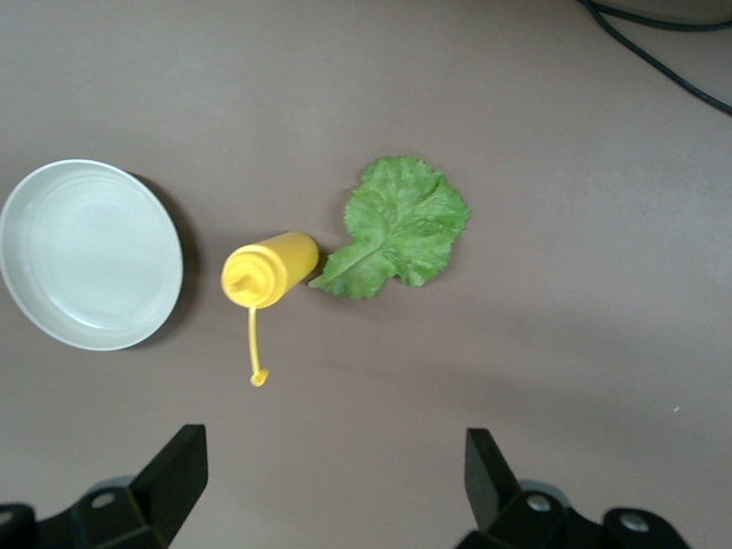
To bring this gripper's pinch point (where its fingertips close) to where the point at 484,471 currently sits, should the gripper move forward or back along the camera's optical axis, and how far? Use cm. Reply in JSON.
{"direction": "back", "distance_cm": 4.3}

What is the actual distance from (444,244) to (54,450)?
0.521 meters

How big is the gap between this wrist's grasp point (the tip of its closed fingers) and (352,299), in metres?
0.300

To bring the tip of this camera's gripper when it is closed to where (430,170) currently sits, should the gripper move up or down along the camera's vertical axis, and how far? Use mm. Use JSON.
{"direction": "up", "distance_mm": 162}

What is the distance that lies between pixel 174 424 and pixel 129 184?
272 millimetres

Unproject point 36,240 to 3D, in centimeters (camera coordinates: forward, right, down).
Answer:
(46.6, -35.4, -3.8)

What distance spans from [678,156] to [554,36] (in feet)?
0.528

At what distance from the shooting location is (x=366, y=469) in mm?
496

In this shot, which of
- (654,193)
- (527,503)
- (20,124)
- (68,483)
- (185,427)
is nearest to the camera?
(527,503)

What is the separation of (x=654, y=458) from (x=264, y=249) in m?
0.457

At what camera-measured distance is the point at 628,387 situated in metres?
0.453

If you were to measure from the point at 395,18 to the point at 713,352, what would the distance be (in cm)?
45.1

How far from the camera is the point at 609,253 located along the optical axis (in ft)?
1.410

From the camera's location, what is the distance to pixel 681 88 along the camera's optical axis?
0.398 metres

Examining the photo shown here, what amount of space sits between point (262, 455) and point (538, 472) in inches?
12.11

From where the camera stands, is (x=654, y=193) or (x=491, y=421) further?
(x=491, y=421)

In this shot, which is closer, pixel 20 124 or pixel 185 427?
pixel 185 427

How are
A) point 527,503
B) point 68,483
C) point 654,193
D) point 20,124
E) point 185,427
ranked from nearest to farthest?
point 527,503
point 185,427
point 654,193
point 20,124
point 68,483

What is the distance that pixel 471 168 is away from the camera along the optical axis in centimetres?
42.6

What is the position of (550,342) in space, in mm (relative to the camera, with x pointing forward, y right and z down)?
(451, 186, 68)

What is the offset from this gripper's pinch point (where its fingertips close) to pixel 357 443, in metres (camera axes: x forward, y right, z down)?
(0.327, -0.002, 0.126)

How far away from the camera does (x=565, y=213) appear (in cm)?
42.6

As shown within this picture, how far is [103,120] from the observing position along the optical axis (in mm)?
447

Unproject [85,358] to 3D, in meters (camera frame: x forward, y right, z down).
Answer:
(0.501, -0.324, 0.094)

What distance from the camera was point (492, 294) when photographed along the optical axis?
44.7 centimetres

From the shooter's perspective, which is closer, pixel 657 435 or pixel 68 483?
pixel 657 435

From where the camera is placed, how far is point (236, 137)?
1.442ft
